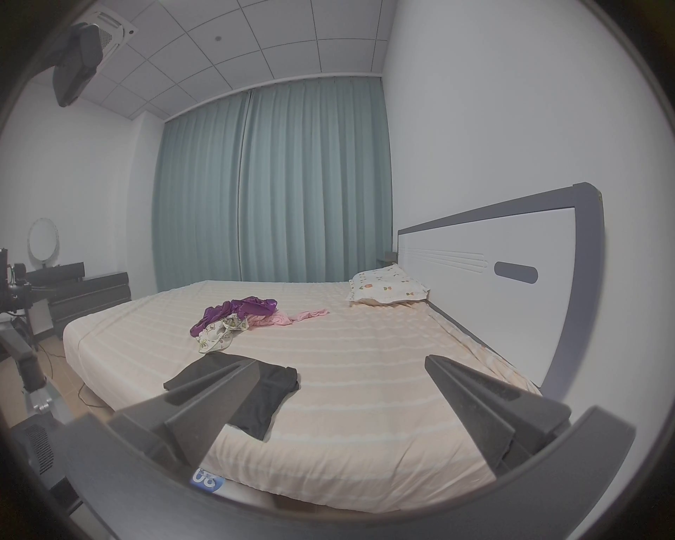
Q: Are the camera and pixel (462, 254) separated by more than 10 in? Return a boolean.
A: True
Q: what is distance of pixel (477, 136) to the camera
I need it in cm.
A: 43.8 cm
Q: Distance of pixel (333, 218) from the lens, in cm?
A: 186.6 cm
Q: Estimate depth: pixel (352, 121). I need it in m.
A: 1.704 m
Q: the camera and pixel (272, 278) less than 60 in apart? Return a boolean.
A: False
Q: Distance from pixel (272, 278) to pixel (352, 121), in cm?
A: 200.8 cm
